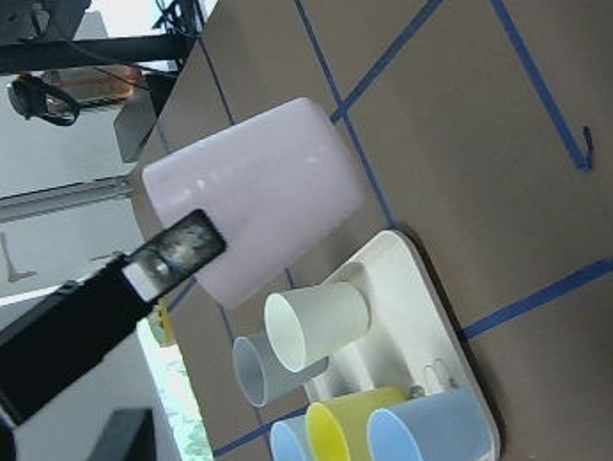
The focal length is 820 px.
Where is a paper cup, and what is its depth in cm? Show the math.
Pixel: (310, 321)
Endpoints: (269, 340), (361, 294)
Span in pixels = √((361 − 269)² + (340 − 294)²) = 103 px
Actual span ≈ 10.5 cm
Distance from the camera = focal length × actual span / span in pixels = 820 × 10.5 / 103 = 83.6 cm
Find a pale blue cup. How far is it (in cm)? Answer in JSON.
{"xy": [426, 440], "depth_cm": 64.6}
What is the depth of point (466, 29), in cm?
63.6
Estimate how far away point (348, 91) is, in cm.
79.5
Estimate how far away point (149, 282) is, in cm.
33.4
